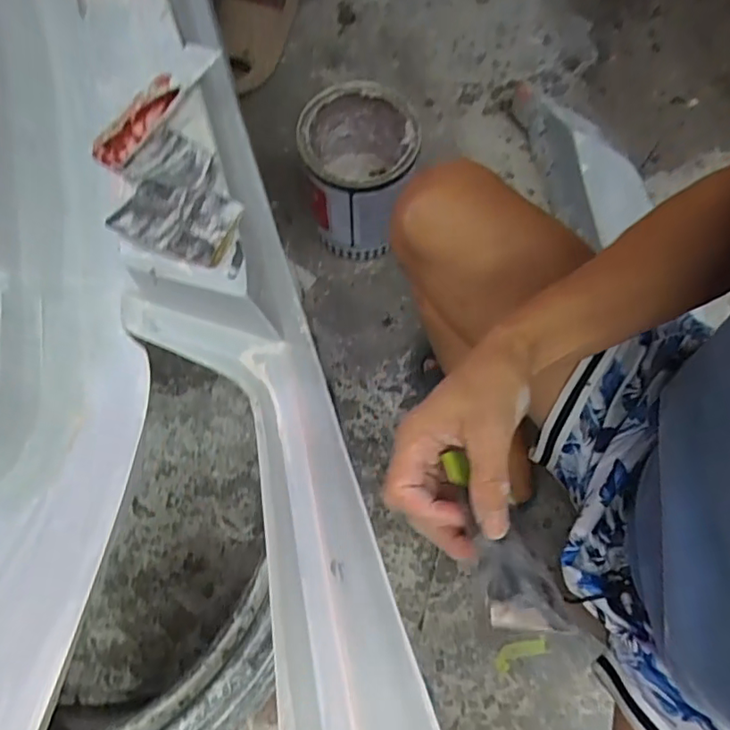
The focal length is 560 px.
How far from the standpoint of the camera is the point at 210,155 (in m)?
0.527

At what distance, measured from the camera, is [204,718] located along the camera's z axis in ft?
1.655

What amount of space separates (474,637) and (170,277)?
0.599m

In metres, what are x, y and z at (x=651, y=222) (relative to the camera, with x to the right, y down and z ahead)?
(0.200, -0.100, 0.395)

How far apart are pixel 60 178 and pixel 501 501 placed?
0.605 m

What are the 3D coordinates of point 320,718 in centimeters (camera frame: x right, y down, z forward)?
(-2.2, 17.8, 28.3)

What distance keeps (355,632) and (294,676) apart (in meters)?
0.042

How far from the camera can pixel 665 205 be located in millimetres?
401

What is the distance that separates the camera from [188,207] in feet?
1.679

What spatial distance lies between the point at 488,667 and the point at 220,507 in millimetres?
419

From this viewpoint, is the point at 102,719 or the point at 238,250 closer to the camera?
the point at 238,250

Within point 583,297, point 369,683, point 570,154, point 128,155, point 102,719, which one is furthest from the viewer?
point 570,154

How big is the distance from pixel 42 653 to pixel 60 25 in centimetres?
66.0

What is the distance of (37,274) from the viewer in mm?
588

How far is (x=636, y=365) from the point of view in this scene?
1.603 feet

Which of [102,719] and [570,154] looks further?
[570,154]

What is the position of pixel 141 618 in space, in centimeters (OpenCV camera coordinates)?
(-29.9, 33.8, 75.4)

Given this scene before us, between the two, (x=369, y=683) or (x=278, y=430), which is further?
(x=278, y=430)

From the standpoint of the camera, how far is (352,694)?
0.956 ft

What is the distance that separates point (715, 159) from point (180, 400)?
3.215 ft

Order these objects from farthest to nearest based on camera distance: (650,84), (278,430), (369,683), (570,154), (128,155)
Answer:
1. (650,84)
2. (570,154)
3. (128,155)
4. (278,430)
5. (369,683)

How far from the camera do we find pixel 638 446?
0.494 meters

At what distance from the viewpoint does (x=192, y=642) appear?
0.751 meters
